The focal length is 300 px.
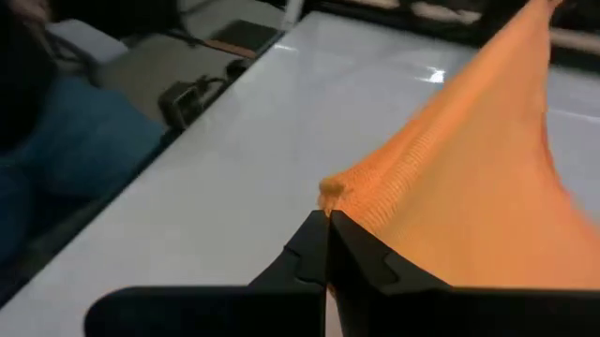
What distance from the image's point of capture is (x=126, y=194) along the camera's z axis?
326 mm

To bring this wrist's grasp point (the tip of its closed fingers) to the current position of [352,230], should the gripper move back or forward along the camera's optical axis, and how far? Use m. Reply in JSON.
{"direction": "back", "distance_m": 0.022}

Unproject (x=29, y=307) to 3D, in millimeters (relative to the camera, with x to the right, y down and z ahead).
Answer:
(-223, 113, 247)

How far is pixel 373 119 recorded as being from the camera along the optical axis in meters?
0.442

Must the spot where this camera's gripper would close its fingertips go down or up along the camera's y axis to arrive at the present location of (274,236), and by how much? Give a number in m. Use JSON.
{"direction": "down", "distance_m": 0.048}

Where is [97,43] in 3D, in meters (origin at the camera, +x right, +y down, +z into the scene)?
(-0.556, -0.344, 0.816)

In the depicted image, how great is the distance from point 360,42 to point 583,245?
475 mm

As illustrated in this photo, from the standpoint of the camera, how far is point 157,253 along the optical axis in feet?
0.936

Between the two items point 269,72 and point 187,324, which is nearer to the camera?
point 187,324

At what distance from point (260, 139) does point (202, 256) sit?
16.9 cm

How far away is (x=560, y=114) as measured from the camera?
0.479 meters

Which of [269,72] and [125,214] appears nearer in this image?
[125,214]

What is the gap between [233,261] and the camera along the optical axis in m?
0.285

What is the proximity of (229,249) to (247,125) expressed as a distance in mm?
182

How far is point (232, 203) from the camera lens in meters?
0.328

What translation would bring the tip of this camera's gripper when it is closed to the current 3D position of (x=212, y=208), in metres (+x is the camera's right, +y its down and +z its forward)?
(-0.106, 0.022, 0.213)

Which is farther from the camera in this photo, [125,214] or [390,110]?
[390,110]

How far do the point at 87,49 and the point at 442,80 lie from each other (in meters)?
0.871

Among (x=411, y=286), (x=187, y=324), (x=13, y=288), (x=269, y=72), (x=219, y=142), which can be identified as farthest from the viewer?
(x=269, y=72)

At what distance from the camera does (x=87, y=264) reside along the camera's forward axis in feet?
0.897

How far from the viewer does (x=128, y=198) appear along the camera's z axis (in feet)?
1.056

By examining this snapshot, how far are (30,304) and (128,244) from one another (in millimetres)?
81

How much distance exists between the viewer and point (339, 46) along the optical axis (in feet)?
1.920

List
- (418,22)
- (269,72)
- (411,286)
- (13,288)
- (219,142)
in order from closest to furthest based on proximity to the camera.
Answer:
(411,286), (13,288), (219,142), (269,72), (418,22)

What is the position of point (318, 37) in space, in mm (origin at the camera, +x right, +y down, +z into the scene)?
(33, -263, 603)

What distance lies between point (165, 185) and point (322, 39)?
0.425 metres

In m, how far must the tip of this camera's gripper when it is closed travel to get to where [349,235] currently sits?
0.025
